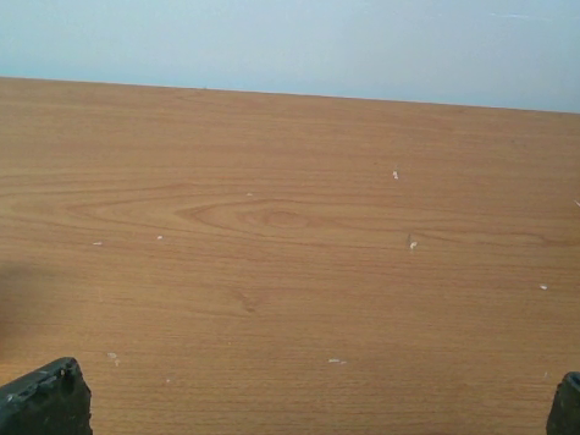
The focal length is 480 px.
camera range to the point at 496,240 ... 29.3 cm
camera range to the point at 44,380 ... 7.9 cm
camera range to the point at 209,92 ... 45.0 cm
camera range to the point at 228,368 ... 21.8 cm
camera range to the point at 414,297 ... 25.4 cm
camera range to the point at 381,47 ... 43.0 cm
